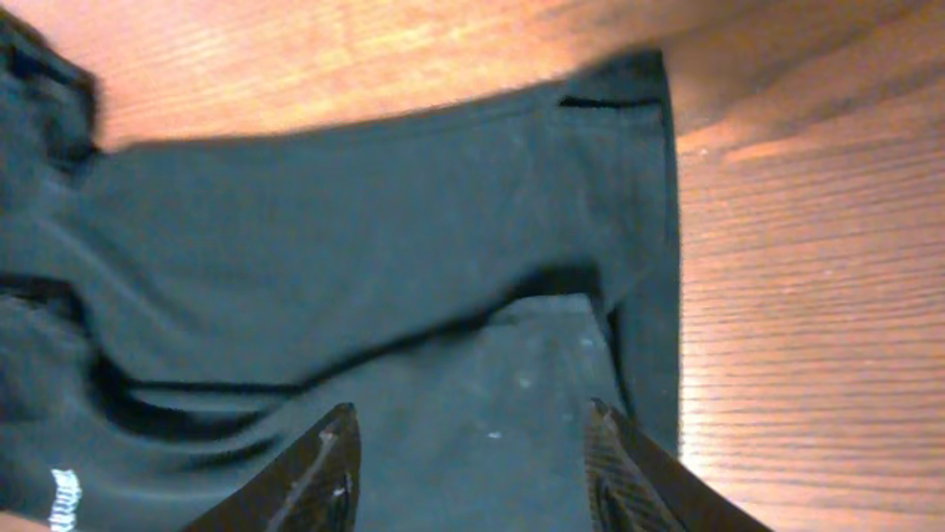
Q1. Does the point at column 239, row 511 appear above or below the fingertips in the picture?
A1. below

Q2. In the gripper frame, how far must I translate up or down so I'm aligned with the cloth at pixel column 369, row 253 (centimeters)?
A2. down: 3.1

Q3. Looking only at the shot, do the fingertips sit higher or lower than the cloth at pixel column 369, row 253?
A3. lower

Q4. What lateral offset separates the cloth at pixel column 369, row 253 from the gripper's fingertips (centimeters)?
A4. left: 5.4

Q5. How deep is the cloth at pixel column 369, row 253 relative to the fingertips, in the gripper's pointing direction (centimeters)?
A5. 16.6

